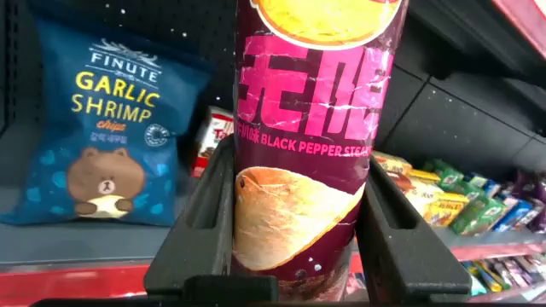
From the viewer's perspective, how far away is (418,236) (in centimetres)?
7.9

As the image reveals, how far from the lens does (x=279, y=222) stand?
89mm

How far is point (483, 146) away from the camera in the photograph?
3.102ft

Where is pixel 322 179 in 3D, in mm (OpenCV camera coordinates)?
(17, 8, 85)

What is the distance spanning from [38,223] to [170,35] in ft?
1.025

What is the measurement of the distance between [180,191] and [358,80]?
1.445 feet

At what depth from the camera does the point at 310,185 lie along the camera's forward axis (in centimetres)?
8.5

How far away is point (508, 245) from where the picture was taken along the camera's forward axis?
2.864 ft

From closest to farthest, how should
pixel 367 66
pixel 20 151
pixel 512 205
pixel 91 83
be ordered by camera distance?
pixel 367 66
pixel 91 83
pixel 20 151
pixel 512 205

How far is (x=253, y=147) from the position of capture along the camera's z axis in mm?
88

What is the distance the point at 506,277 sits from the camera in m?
1.382

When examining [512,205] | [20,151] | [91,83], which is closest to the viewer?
[91,83]

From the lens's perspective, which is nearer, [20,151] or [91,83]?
[91,83]

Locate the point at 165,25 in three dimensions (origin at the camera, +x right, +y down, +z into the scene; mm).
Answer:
(-157, -197, 433)

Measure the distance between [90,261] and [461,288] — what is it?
1.153 feet

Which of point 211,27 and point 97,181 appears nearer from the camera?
point 97,181

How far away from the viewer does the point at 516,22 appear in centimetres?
28.2

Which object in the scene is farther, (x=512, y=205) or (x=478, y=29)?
(x=512, y=205)

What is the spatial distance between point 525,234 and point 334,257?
1.325 meters

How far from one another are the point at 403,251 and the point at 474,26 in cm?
48.5

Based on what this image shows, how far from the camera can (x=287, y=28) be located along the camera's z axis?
7.5 centimetres

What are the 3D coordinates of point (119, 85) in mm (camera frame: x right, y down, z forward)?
(-162, -73, 309)

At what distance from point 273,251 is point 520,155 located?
140.9cm
